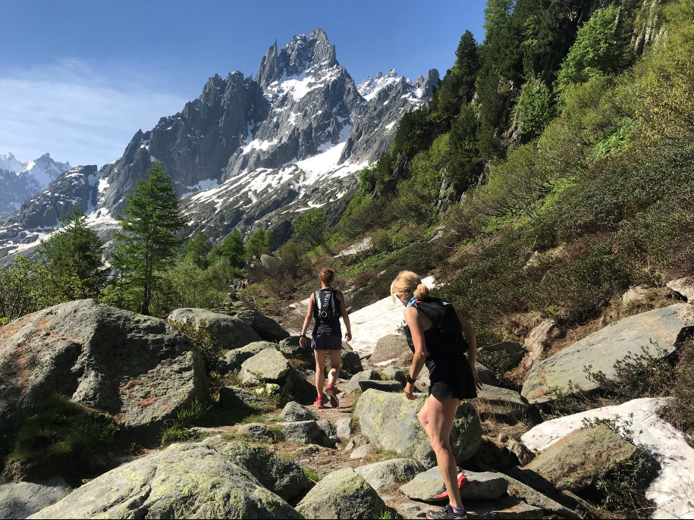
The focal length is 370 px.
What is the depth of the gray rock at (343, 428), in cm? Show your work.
Edge pixels: (344, 417), (344, 439)
Real size ≈ 33.9 cm
Size in pixels = 439 - 417 = 22 px
Distance = focal length * real size / size in pixels = 370 * 33.9 / 22 = 570.1 cm
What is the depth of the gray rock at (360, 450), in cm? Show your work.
Edge pixels: (349, 457), (371, 448)
Real size ≈ 31.5 cm
Size in pixels = sqrt((371 - 349)^2 + (457 - 448)^2) = 24 px
Distance = focal length * real size / size in pixels = 370 * 31.5 / 24 = 485.6 cm
